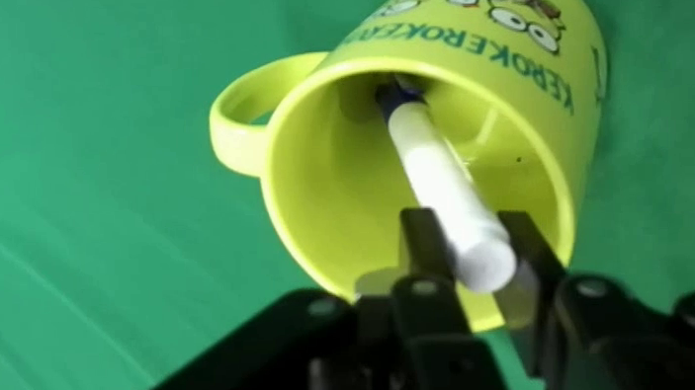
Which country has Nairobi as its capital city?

Kenya

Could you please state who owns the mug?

The owner of the mug cannot be determined from the photograph.

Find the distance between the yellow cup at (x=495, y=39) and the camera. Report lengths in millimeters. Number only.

185

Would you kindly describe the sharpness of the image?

The image is rather soft, with the gripper in the foreground noticeably blurred.

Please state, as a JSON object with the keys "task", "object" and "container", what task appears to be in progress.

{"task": "placing the object into the container or removing it", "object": "white marker with a dark cap", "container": "yellow mug"}

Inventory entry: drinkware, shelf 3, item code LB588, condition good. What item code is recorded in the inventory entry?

The recorded item code is LB588.

